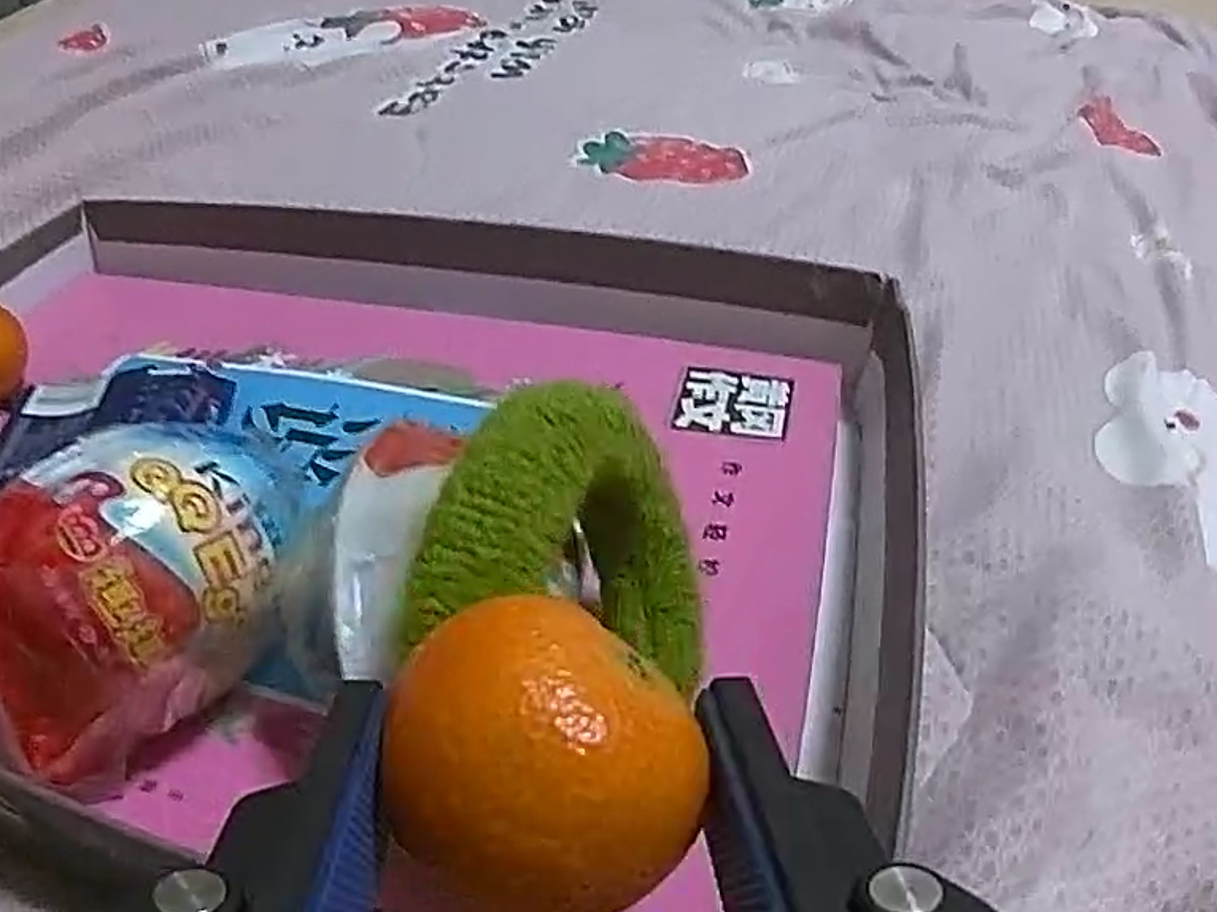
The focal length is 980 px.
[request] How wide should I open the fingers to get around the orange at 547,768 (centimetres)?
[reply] 3.7 centimeters
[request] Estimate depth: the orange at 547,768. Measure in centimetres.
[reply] 9.5 centimeters
